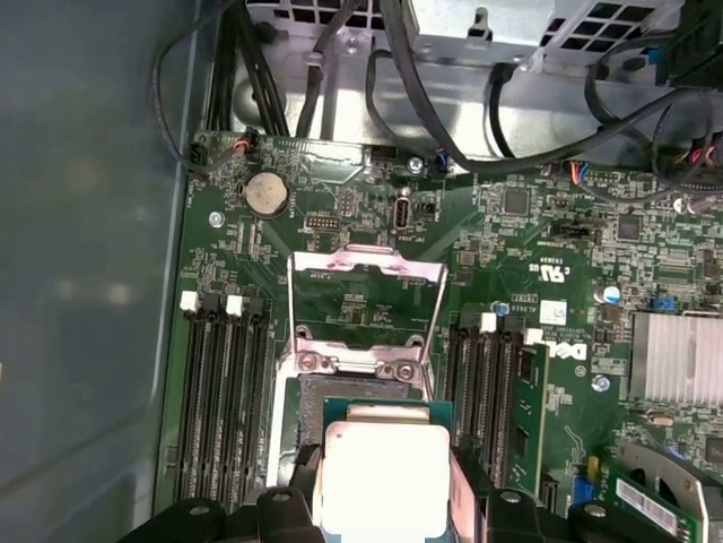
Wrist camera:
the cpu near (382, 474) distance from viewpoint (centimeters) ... 15.0
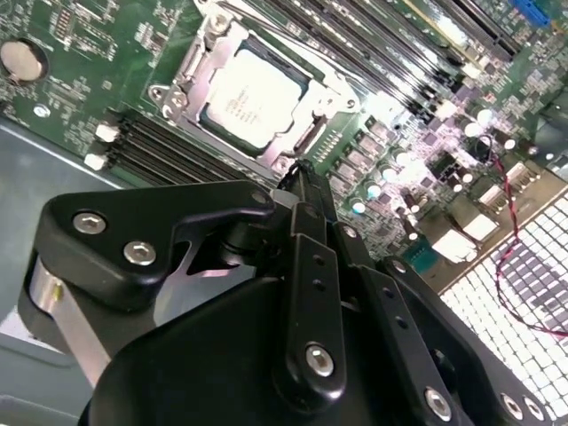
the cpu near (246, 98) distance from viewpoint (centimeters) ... 19.3
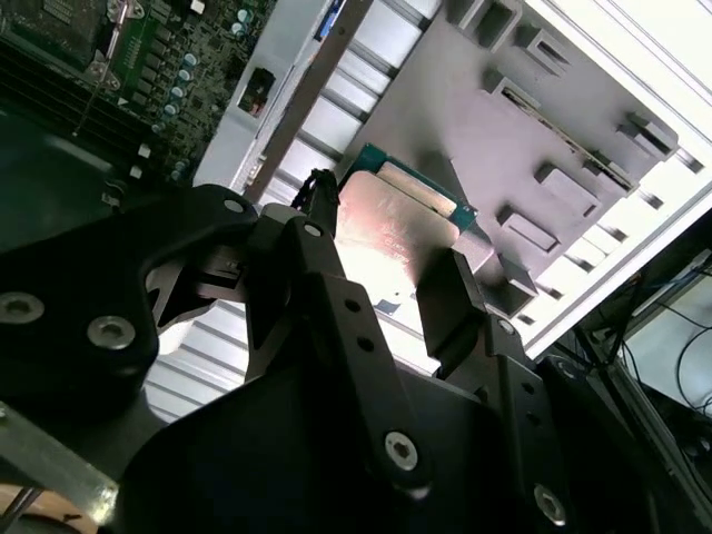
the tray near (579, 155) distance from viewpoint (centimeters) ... 35.7
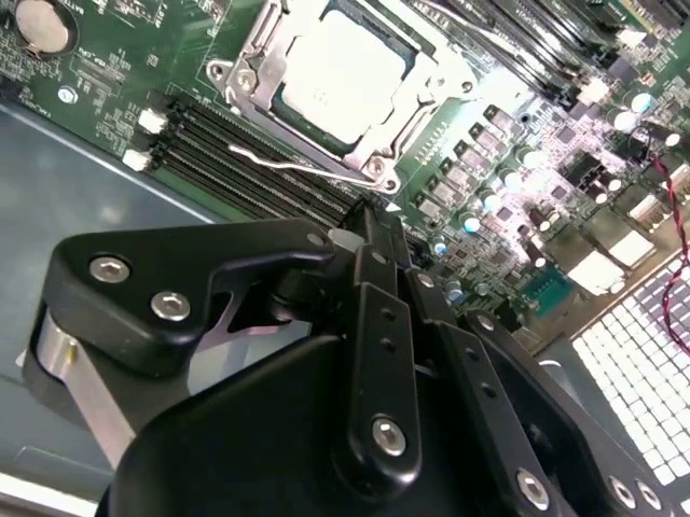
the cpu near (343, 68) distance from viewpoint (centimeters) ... 17.8
